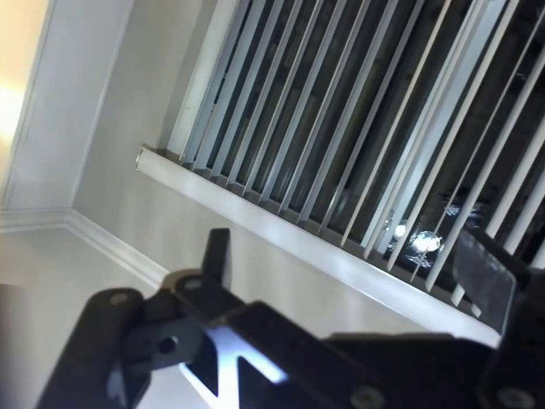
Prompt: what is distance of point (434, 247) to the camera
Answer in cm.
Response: about 138.4 cm

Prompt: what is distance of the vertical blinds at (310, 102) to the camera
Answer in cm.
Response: about 151.8 cm

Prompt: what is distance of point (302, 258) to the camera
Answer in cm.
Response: about 148.2 cm

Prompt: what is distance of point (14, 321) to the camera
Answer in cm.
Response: about 120.6 cm

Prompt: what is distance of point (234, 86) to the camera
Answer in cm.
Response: about 162.5 cm

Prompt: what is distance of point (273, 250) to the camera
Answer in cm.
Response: about 152.7 cm

